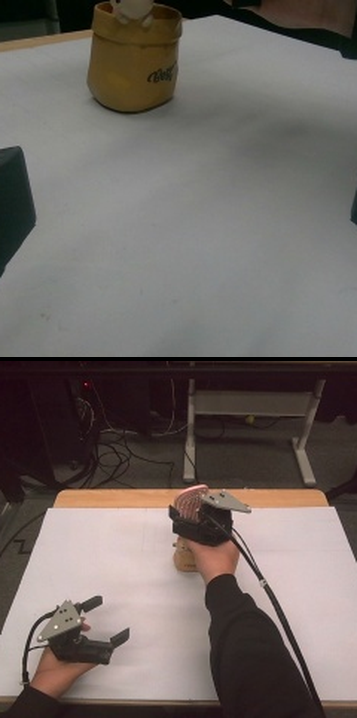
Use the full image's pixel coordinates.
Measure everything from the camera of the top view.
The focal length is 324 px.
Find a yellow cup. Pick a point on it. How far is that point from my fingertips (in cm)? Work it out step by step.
Where the fingertips would meet: at (191, 165), depth ≈ 10.8 cm
Yellow cup: at (134, 63), depth ≈ 26.2 cm
Ahead = object depth - fingertip depth = 26.2 - 10.8 = 15.4 cm
Right of the fingertips ≈ -4.0 cm
Down from the fingertips ≈ -9.0 cm
Distance = √(ahead² + right² + down²) = √(15.4² + (-4.0)² + (-9.0)²) = 18.3 cm
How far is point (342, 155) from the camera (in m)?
0.274
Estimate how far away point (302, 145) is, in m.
0.281
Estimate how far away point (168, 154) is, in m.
0.247
